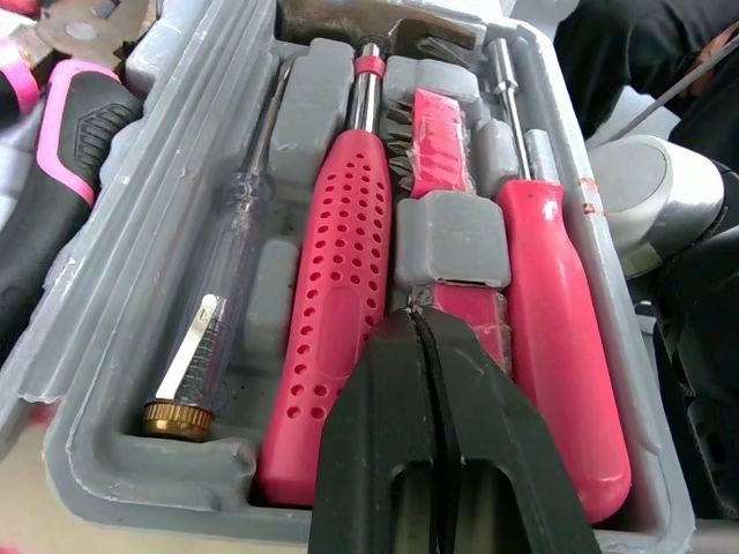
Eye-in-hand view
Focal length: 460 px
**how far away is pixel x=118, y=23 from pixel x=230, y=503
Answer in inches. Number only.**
5.2

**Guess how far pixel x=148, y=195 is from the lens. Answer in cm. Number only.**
9.5

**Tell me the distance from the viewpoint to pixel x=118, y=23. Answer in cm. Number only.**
12.7

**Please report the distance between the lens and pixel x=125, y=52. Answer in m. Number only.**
0.127

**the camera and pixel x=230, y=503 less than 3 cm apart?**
No.

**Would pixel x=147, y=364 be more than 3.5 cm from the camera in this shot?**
Yes.

